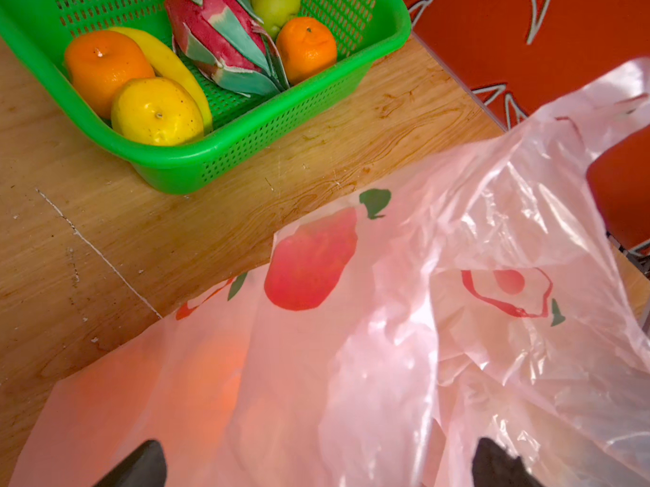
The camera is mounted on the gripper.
If this image were spun half a turn, would the gripper appear left of the orange located at (105,60)? yes
From the camera's view, to sweep the orange located at (105,60) away from the gripper, do you sweep to the left? yes
If the robot kept only the right half of the image, would the smooth round yellow fruit located at (155,115) still be visible? no
